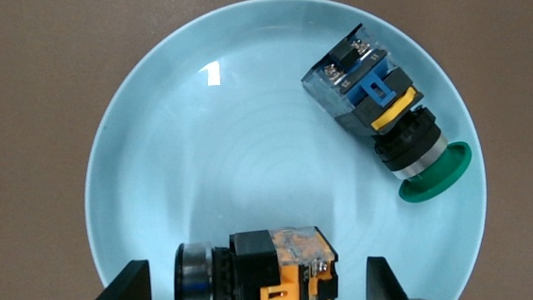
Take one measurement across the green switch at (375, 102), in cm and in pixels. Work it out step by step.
Physical size ~ 7.7 cm
Endpoints: (330, 51), (450, 186)
Size in the image = sqrt((450 - 330)**2 + (186 - 51)**2) = 181 px
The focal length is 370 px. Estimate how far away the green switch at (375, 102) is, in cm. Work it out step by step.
Depth = focal length * physical size / size in the image = 370 * 7.7 / 181 = 15.7 cm
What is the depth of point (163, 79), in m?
0.174
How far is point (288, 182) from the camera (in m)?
0.184
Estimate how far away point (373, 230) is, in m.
0.186
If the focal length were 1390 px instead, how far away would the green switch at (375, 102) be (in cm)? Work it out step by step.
Depth = focal length * physical size / size in the image = 1390 * 7.7 / 181 = 59.1 cm
